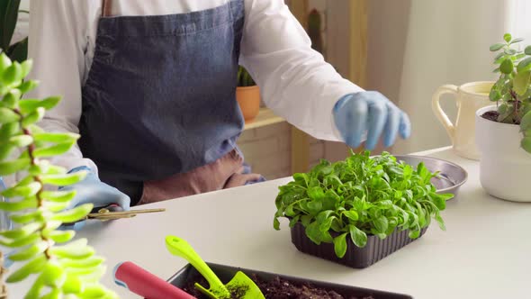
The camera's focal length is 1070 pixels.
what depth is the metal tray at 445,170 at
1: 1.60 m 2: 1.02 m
1

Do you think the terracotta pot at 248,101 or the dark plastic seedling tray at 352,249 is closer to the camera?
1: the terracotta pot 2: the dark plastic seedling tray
2

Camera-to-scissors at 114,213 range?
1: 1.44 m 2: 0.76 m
1

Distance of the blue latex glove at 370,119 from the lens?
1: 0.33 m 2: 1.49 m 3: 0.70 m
2

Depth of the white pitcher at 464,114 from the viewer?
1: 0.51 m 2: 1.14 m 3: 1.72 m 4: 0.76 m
3

